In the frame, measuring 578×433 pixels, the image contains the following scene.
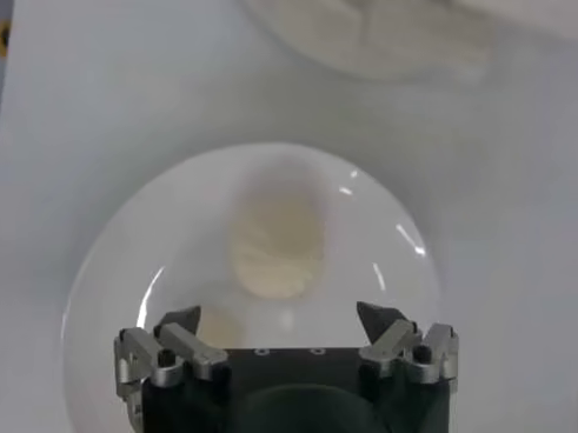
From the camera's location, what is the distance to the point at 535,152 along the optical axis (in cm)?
42.4

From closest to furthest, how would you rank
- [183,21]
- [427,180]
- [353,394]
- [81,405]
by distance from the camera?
[353,394], [81,405], [183,21], [427,180]

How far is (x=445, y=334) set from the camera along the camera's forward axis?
0.173 m

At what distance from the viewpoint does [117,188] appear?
0.294 m

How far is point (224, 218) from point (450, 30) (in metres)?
0.288

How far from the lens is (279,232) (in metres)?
0.328

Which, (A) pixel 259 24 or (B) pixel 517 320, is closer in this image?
(A) pixel 259 24

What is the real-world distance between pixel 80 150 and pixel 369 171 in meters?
0.245

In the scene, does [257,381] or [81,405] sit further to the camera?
[81,405]

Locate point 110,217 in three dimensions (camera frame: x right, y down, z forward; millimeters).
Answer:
(-140, 0, 293)

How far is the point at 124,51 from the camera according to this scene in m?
0.296

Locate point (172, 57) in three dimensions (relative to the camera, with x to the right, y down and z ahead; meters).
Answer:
(-0.094, -0.128, 0.307)

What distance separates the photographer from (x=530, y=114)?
0.422 meters

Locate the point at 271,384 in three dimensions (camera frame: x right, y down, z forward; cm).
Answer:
(-0.7, 6.2, 14.1)

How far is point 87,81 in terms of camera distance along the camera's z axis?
288mm

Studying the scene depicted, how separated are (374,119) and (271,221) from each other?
13.9 centimetres

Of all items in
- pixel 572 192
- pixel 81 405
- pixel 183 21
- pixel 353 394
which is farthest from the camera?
pixel 572 192

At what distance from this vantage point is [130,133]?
0.297m

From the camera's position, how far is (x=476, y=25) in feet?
1.308

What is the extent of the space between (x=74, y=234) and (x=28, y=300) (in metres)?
0.059

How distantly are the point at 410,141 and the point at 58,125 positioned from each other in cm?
30.4

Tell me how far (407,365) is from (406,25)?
12.93 inches

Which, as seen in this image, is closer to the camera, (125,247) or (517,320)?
(125,247)
